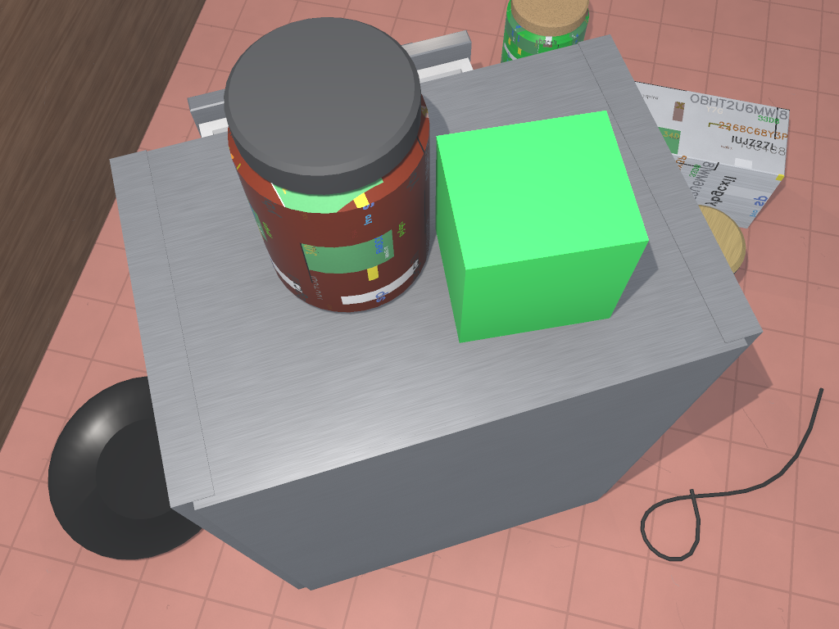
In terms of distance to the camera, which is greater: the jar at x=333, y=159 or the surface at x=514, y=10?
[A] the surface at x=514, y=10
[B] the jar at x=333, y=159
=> A
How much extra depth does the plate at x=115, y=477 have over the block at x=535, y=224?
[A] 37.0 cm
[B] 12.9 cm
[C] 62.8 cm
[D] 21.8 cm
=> A
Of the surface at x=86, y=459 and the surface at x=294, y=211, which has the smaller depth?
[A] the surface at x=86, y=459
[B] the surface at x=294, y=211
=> B
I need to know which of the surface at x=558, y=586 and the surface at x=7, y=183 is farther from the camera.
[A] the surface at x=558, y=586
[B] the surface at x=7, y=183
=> B
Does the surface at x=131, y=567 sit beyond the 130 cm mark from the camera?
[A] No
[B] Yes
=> A
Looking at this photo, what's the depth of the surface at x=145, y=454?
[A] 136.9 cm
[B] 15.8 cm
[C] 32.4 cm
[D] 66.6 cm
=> D
